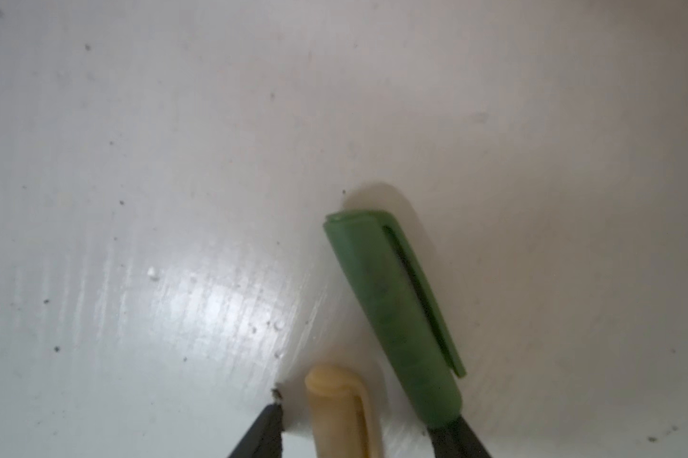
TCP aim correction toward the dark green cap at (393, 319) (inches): 0.4 right, 1.4 up
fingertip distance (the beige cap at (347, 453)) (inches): 0.3
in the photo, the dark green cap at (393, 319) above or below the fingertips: above
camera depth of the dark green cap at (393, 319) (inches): 3.1
